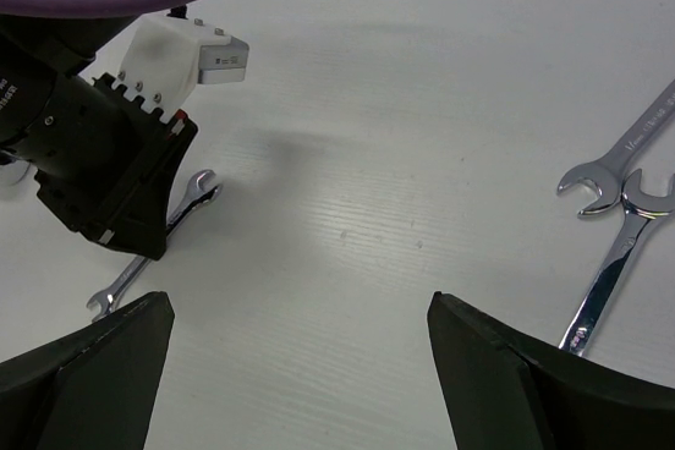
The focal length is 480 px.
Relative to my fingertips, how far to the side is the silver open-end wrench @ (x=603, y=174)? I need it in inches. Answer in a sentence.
Relative to the jaws, the side-to-side position of the silver open-end wrench @ (x=603, y=174) is 7.4 in right.
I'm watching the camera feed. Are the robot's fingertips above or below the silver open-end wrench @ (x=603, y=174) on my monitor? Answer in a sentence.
In the image, the robot's fingertips are below the silver open-end wrench @ (x=603, y=174).
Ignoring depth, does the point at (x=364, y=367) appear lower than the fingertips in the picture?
Yes.
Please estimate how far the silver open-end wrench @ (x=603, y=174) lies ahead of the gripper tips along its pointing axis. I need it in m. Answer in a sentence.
Counting only the direction the gripper points, the silver open-end wrench @ (x=603, y=174) is ahead of the jaw tips by 0.140 m.
